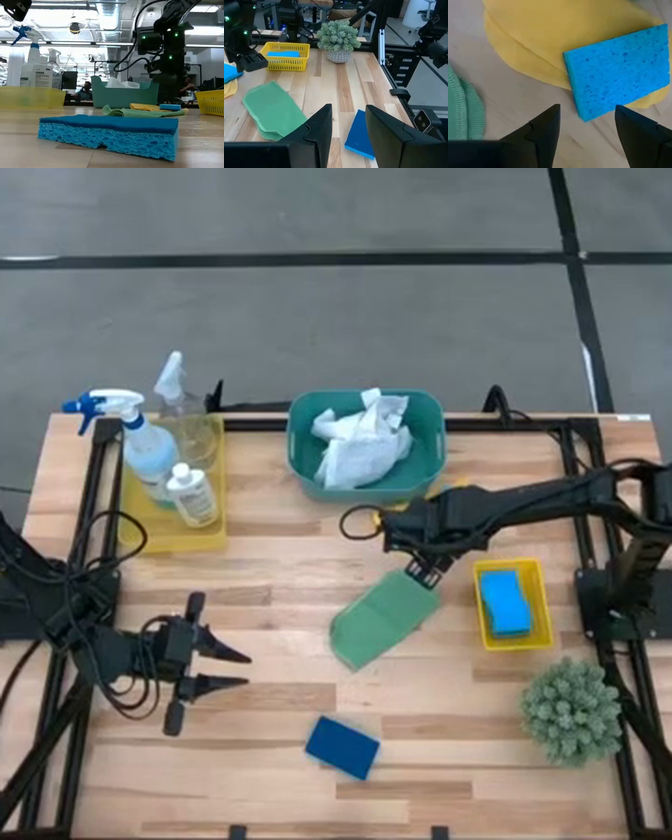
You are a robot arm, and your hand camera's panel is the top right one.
As seen in the photo, which lies farther from the camera: the surface at x=583, y=142 or the surface at x=540, y=38? -> the surface at x=583, y=142
As seen in the photo, which lies farther from the camera: the light-blue sponge seen at x=620, y=70 or the surface at x=618, y=122? -> the light-blue sponge seen at x=620, y=70
As seen in the photo, which lies farther from the camera: the yellow cloth seen at x=541, y=32 or the surface at x=605, y=123? -> the surface at x=605, y=123
As seen in the photo, which lies farther from the camera: the surface at x=585, y=149 or the surface at x=484, y=123? -> the surface at x=585, y=149
Please tell me the depth of the surface at x=596, y=14 as seen from the camera. [cm] -> 12.9 centimetres
distance from the light-blue sponge seen at x=620, y=70 to the surface at x=585, y=149 in cm? -> 9.1 centimetres
